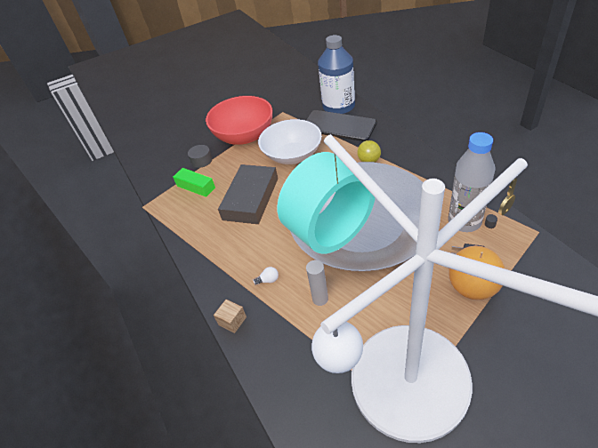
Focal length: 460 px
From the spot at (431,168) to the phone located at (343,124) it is 8.2 inches.
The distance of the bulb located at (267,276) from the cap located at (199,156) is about 12.8 inches.
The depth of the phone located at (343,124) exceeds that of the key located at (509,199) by 19.0 inches.
